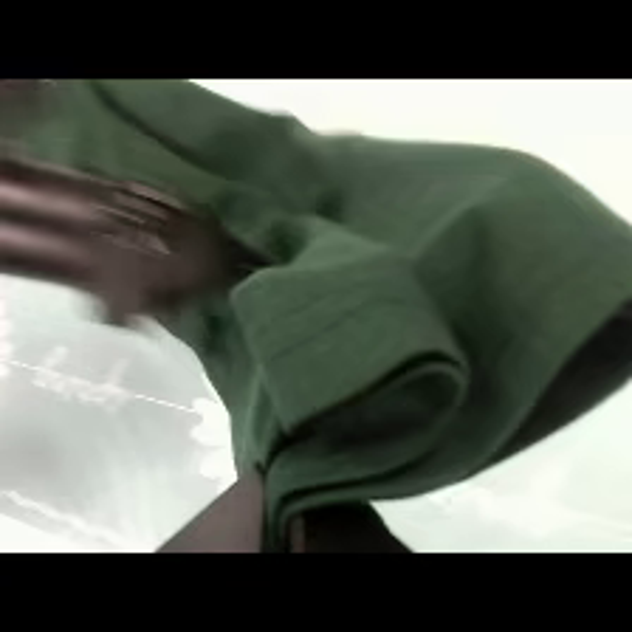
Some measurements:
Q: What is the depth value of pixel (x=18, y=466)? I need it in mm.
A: 560 millimeters.
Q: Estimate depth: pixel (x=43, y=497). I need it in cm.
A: 54.8 centimeters.
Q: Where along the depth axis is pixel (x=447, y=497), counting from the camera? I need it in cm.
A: 39.5 centimeters.
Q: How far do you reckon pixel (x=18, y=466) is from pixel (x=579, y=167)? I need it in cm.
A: 48.3 centimeters.
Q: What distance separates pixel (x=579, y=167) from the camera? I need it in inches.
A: 13.9 inches.
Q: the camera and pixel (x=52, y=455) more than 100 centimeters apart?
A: No.
